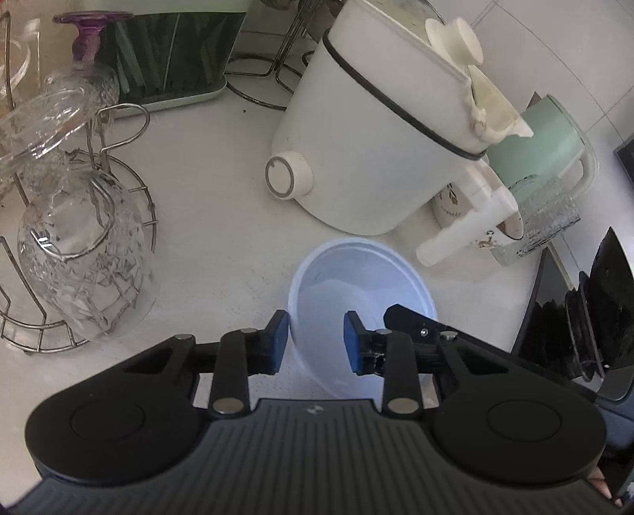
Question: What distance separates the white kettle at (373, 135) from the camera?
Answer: Approximately 18.4 cm.

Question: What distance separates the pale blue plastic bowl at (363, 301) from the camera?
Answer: Approximately 22.7 cm.

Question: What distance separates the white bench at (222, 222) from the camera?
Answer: Approximately 22.3 cm.

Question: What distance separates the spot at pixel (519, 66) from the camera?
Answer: Approximately 51.2 cm.

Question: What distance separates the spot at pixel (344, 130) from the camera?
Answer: Approximately 19.3 cm.

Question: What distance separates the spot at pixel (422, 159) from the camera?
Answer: Approximately 18.8 cm.

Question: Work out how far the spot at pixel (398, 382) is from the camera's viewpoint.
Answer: Approximately 7.1 cm.

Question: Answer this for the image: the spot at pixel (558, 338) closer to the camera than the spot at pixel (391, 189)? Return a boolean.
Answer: False

